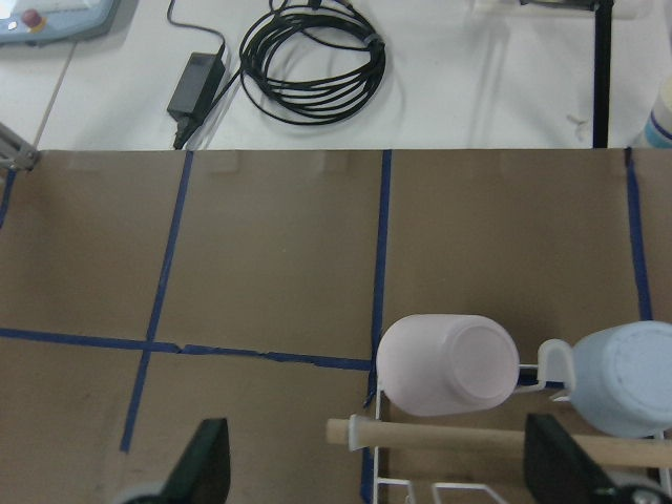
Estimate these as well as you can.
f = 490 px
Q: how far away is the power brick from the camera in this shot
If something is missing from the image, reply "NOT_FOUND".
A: 67.6 cm
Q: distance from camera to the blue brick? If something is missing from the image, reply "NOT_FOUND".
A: NOT_FOUND
